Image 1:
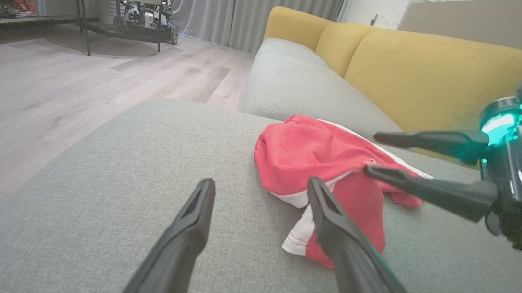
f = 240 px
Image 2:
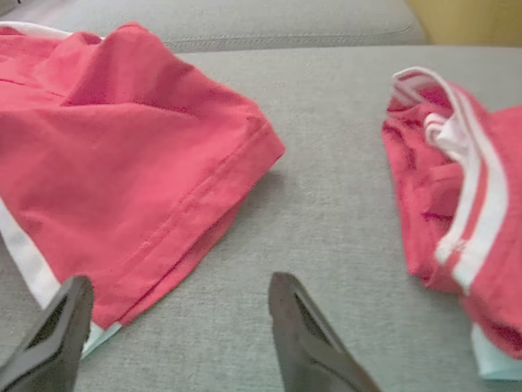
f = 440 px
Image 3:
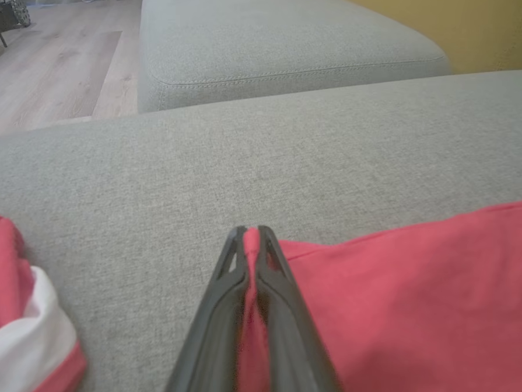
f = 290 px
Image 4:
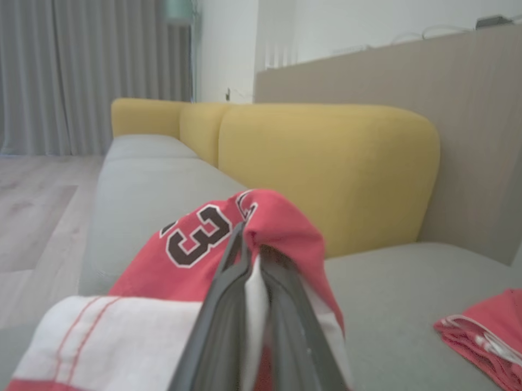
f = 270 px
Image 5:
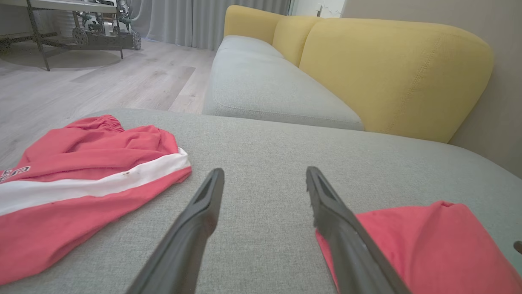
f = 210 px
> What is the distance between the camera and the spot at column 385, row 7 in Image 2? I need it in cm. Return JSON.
{"answer_cm": 66.7}
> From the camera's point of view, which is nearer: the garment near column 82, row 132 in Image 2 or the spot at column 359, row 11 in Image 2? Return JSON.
{"answer": "garment near column 82, row 132 in Image 2"}
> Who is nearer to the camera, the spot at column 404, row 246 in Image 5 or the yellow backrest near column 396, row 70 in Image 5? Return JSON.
{"answer": "spot at column 404, row 246 in Image 5"}
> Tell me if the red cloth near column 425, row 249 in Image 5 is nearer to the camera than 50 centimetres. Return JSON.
{"answer": true}
